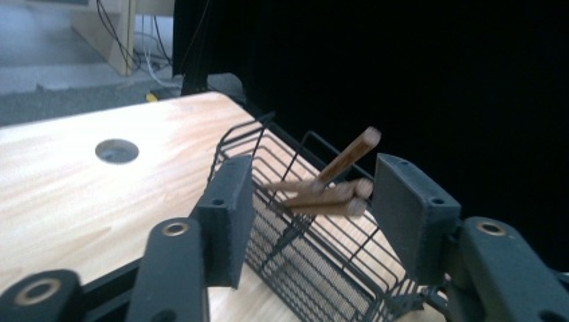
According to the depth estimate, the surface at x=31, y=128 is 13.9 in from the camera.
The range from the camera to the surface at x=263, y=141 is 19.9 in.
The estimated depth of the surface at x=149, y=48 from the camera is 70.7 in.
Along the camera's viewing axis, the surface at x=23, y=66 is 51.5 in out.
